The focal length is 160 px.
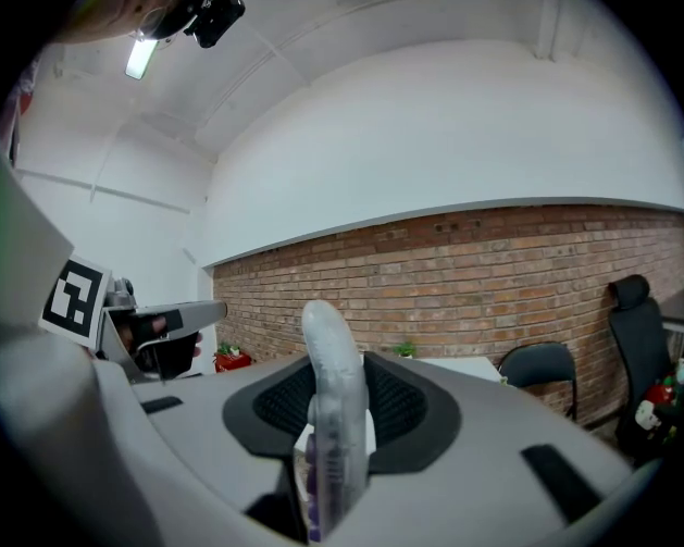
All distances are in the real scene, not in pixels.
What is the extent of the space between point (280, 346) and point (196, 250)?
1622 mm

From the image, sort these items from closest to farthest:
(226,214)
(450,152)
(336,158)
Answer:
(450,152) < (336,158) < (226,214)

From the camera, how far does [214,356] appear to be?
126.8 cm

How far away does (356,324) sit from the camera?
2.826 feet

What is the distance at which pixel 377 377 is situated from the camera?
8.6 cm

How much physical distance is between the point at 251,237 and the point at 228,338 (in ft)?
3.770

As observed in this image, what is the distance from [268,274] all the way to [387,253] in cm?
90.3

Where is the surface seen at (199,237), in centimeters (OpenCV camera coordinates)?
(-176.7, -44.2, 163.7)

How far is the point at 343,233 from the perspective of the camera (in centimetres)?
93.0

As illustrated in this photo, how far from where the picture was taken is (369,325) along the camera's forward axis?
828mm

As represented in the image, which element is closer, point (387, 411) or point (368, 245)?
point (387, 411)

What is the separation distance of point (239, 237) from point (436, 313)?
56.65 inches

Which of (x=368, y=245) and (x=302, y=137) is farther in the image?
(x=302, y=137)

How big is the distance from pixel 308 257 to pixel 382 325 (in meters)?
0.607

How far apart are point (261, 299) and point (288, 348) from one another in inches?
17.60

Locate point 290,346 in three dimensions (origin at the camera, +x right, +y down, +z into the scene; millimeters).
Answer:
(-355, 507, 1059)

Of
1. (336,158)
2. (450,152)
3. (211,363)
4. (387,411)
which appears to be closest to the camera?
(387,411)

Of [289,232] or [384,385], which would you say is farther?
[289,232]

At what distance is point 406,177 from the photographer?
0.642 m

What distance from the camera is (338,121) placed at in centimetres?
82.7

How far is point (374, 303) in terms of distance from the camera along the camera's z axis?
2.705ft

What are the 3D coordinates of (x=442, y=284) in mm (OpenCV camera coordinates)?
(459, 51, 684)

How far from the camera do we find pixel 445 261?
0.682m
